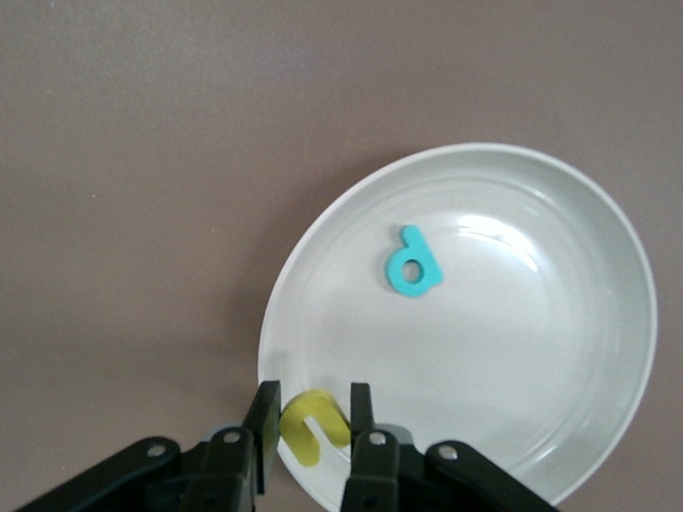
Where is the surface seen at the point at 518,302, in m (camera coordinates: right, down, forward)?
(0.091, 0.023, 0.215)

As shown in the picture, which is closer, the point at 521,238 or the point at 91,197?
the point at 91,197

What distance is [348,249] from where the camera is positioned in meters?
0.196

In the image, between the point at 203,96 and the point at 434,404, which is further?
the point at 434,404

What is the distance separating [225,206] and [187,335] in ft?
0.213

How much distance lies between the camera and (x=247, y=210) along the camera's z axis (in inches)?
7.59

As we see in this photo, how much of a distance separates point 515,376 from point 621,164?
0.126 meters

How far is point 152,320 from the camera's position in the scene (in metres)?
0.194

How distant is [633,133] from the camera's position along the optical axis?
0.216m

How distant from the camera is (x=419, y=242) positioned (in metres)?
0.199

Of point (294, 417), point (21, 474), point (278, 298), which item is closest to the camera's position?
point (294, 417)

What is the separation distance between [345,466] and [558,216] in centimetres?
16.7

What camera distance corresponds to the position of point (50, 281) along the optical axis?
18.5 cm

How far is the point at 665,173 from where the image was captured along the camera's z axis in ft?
0.729

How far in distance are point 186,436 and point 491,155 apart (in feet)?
0.656

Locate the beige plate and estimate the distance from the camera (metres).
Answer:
(577, 352), 0.220 metres

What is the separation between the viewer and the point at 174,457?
109mm

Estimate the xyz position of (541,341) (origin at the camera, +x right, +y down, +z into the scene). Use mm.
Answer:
(106, 45, 220)
